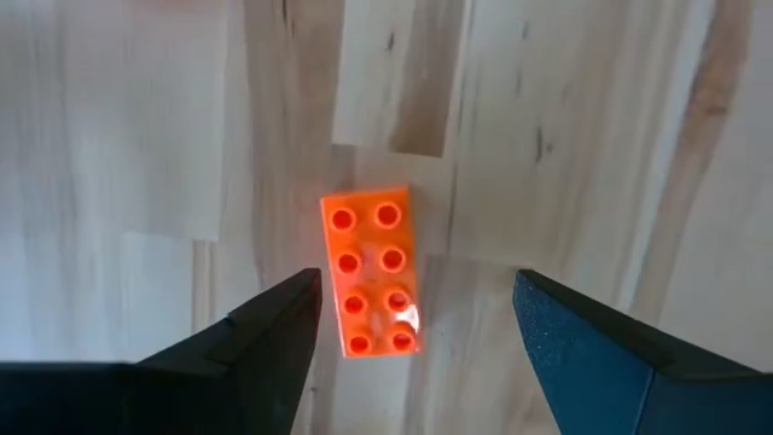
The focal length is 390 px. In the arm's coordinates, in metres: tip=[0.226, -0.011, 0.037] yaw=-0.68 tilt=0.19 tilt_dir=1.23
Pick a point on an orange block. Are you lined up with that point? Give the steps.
Orange block: at (366, 216)
Where the gripper would land: (422, 245)
Gap right in the image ~ -0.020 m
Gap up in the image ~ 0.016 m
Image right, in the arm's axes = (cos(yaw), sin(yaw)) = (cos(-0.68), sin(-0.68)) = (0.778, -0.629)
Image up, in the arm's axes = (-sin(yaw), cos(yaw)) = (0.629, 0.778)
Move = gap right * image right + gap up * image up = -0.020 * (0.778, -0.629) + 0.016 * (0.629, 0.778) = (-0.005, 0.025) m
New position = tip + move = (0.226, -0.011) + (-0.005, 0.025) = (0.221, 0.014) m
Length of the move = sqrt((-0.005)**2 + 0.025**2) = 0.025 m
Lined up (within 0.02 m)? 0.025 >= 0.02, so no
